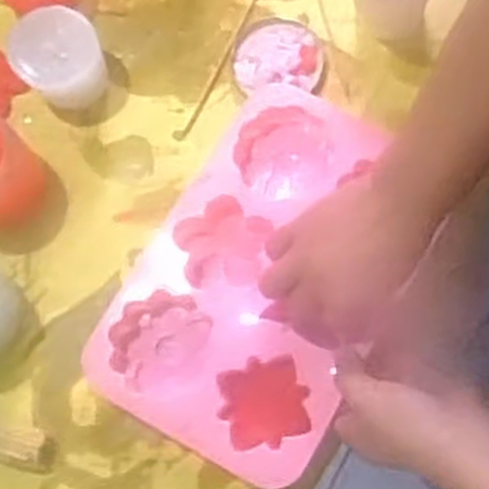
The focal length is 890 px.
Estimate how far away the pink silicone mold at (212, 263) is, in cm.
62.9
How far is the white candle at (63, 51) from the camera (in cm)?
66.9
